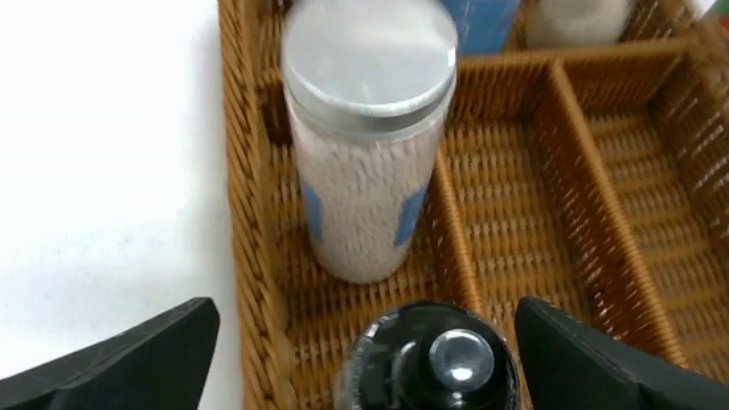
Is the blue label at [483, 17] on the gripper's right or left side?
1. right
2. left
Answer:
1
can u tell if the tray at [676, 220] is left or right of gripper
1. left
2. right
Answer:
2
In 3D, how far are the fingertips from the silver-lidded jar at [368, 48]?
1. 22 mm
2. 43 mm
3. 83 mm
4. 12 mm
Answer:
3
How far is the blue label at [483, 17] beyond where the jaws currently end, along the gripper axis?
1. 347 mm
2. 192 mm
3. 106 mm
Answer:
2
